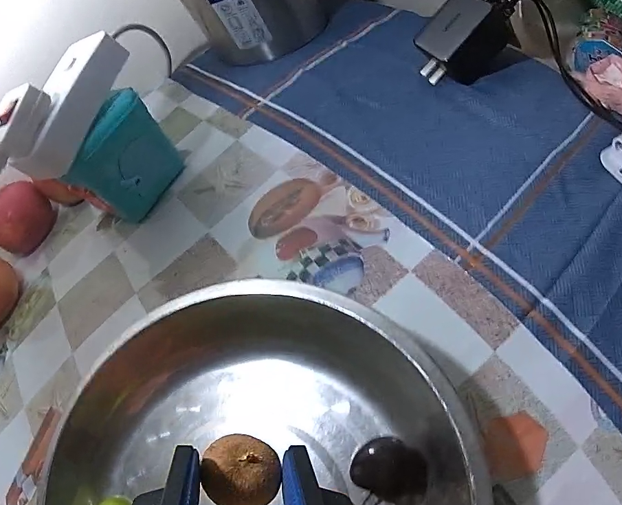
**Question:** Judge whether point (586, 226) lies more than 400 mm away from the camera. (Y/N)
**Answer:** N

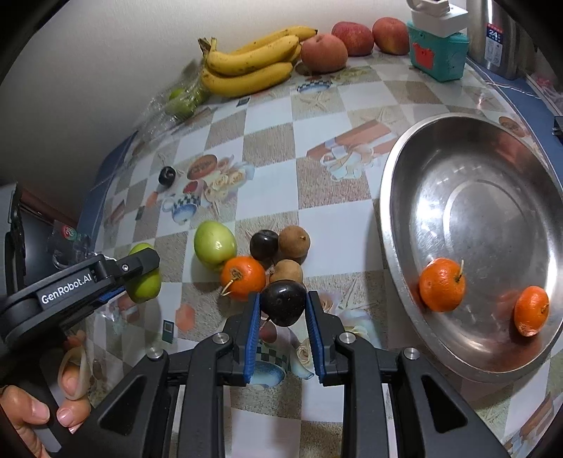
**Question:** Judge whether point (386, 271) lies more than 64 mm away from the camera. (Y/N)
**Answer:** Y

